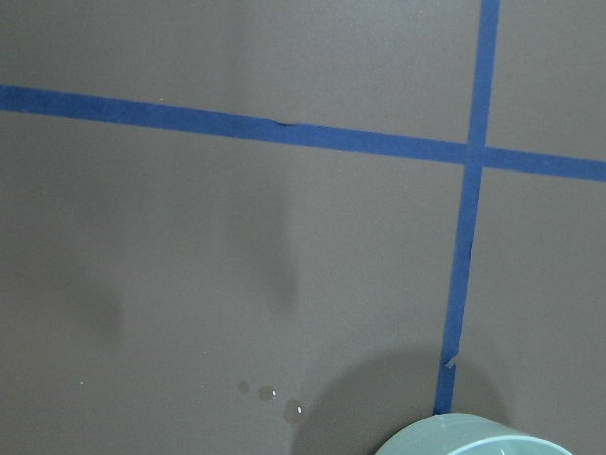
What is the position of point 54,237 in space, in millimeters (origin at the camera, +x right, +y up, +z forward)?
(-104, -4, 195)

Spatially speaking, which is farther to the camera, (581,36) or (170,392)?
(581,36)

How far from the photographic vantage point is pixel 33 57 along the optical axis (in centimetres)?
18.7

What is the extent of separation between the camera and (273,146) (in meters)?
0.211

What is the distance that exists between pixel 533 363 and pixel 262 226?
0.164 metres

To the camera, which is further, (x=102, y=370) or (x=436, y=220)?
(x=436, y=220)

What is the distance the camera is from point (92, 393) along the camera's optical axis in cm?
20.3

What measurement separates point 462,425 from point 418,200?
0.349 ft

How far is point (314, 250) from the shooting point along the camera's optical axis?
0.219 metres

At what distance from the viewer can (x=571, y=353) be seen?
25.5cm

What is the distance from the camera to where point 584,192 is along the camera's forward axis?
24.7 centimetres

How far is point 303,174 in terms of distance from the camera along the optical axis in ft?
0.704

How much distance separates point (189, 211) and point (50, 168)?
58 millimetres

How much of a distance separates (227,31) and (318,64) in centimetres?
4.2

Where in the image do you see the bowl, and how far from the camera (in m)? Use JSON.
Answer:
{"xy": [447, 443], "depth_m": 0.199}

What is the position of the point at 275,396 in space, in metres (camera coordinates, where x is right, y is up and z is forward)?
(-0.013, -0.081, 0.221)

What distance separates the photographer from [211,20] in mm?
200
